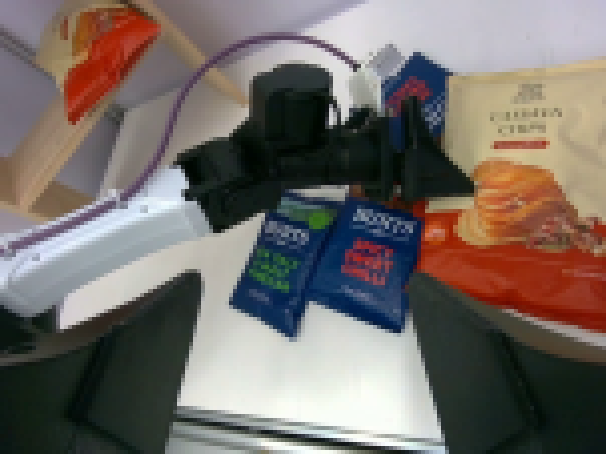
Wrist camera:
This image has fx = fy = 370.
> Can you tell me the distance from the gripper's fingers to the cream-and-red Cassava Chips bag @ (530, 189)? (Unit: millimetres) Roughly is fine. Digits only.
320
